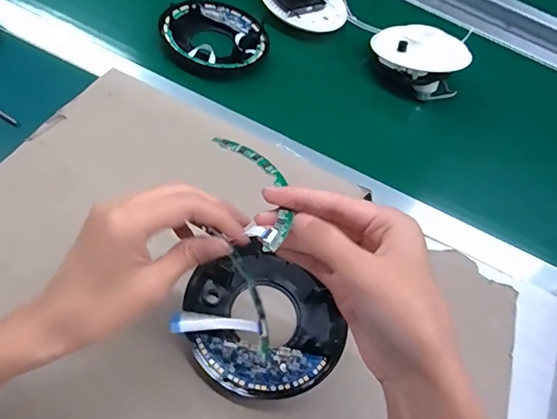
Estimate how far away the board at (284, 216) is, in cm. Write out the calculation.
Edges: (231, 140), (272, 252)
True size ≈ 7.1 cm
Size in pixels = sqrt((272 - 231)^2 + (252 - 140)^2) = 119 px
Focal length ≈ 450 px
Depth = focal length * true size / size in pixels = 450 * 7.1 / 119 = 26.8 cm
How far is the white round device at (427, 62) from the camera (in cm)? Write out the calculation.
Edges: (375, 56), (473, 56)
True size ≈ 12.7 cm
Size in pixels = 473 - 375 = 98 px
Depth = focal length * true size / size in pixels = 450 * 12.7 / 98 = 58.3 cm
